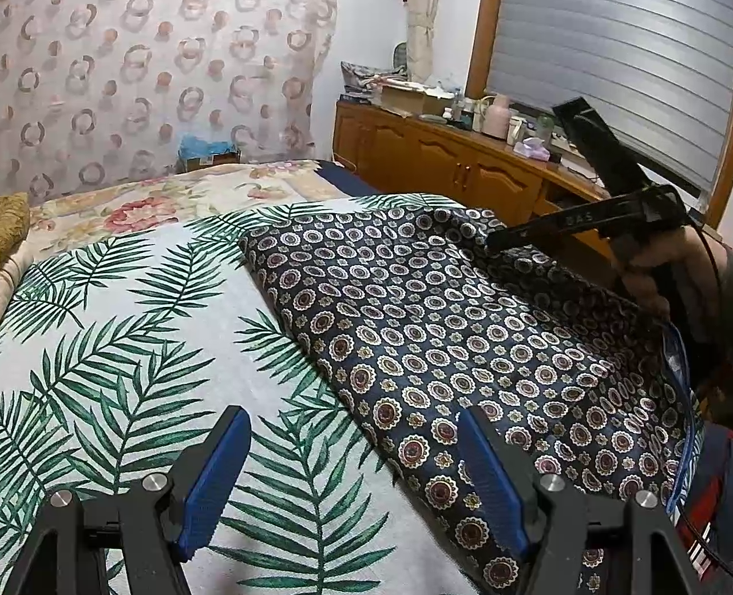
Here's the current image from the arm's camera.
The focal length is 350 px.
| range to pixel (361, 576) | 0.12m |
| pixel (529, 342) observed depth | 0.24m |
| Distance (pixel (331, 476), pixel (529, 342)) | 0.17m |
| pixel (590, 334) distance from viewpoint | 0.26m |
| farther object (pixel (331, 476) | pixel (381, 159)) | pixel (381, 159) |
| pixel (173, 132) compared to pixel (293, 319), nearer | pixel (293, 319) |
